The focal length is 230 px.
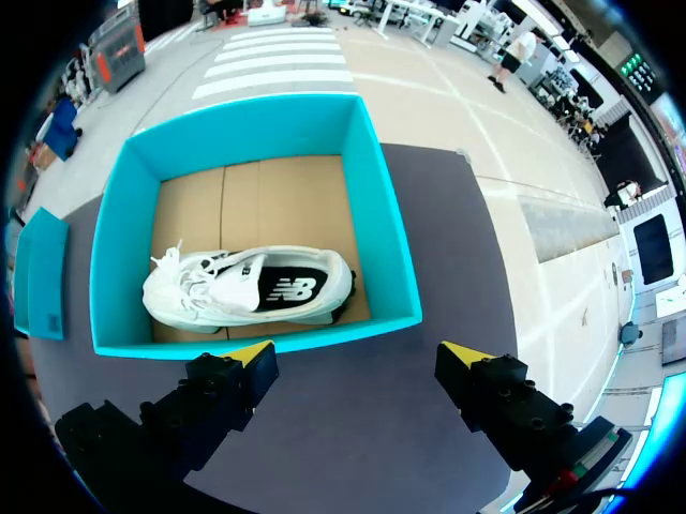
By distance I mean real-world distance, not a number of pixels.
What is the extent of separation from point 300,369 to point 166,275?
0.703 feet

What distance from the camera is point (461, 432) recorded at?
305mm

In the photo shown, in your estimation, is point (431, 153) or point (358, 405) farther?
point (431, 153)

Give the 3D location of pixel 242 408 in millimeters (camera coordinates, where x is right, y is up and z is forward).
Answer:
(-46, -58, 68)

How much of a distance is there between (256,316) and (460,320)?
0.322 m

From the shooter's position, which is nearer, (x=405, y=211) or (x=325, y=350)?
(x=325, y=350)

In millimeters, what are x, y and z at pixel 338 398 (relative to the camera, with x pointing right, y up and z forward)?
(-28, -196, 284)

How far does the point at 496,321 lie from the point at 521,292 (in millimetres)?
1412

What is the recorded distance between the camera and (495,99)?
7.203 ft

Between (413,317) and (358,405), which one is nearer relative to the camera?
(413,317)

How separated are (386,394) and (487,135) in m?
2.490

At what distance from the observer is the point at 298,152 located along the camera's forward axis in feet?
1.127

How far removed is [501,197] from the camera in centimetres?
157.0

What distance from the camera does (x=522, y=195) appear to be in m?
1.687

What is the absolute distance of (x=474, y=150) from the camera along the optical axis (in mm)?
1635

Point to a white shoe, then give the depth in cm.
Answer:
(252,290), 18.9 cm

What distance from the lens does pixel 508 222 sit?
1.523 m

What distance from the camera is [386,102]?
1.532m
